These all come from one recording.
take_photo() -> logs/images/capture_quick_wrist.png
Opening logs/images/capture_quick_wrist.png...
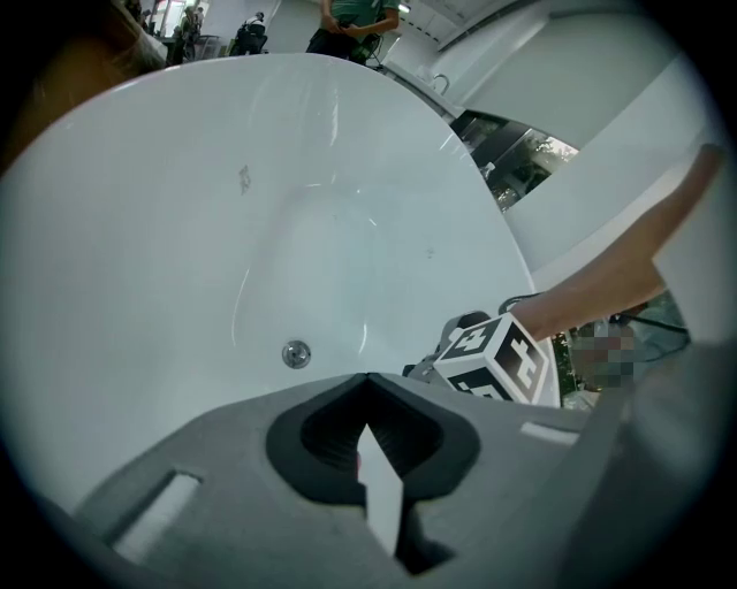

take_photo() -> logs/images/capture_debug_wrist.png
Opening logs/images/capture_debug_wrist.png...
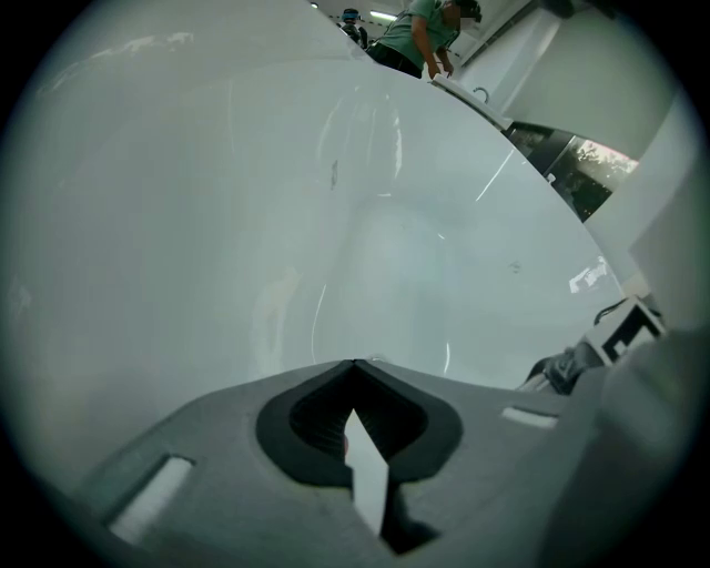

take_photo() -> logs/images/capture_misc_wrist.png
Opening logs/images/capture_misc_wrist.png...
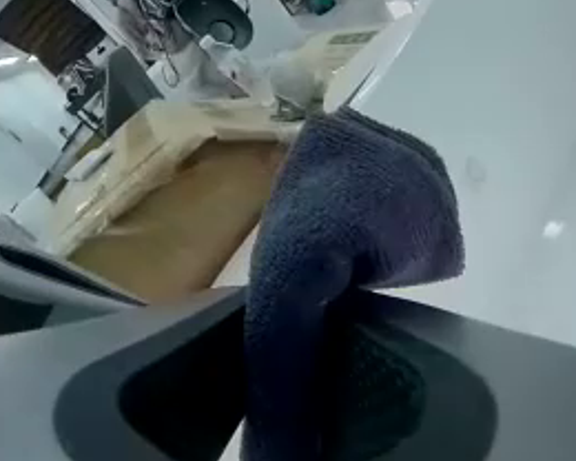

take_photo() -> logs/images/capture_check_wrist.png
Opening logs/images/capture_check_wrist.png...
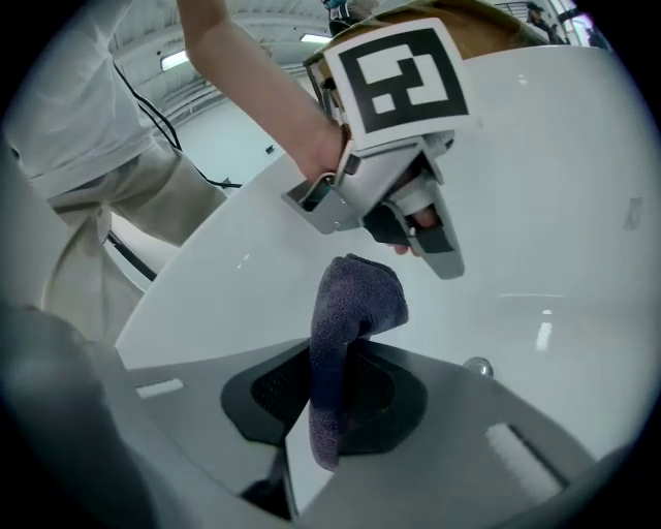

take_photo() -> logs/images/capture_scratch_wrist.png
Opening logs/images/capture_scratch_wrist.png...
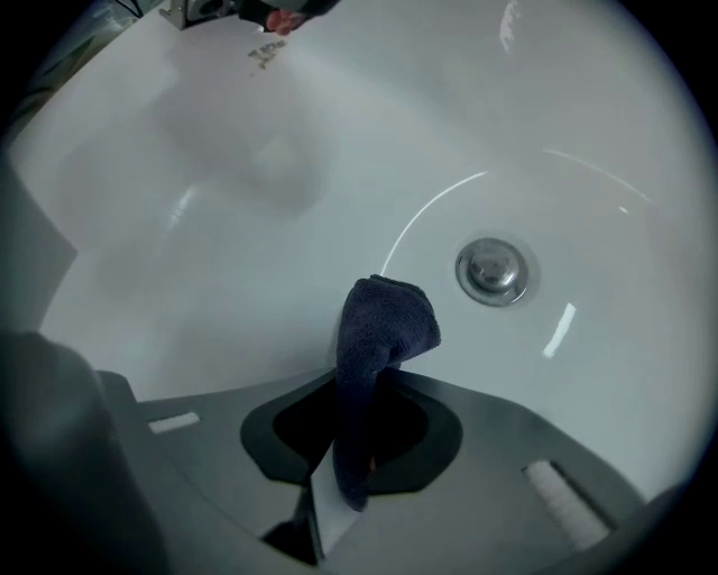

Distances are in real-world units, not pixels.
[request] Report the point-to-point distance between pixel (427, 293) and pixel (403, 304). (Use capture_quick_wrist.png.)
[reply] 7.3 cm.
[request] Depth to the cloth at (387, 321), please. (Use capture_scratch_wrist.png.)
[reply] 8.6 cm.
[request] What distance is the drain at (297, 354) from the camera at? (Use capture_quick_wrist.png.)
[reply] 39.3 cm.
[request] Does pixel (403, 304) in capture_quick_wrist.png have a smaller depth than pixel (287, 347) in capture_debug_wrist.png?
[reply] No.
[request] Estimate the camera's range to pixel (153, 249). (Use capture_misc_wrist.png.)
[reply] 38.8 cm.
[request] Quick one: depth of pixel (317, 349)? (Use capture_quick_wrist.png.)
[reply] 41.8 cm.
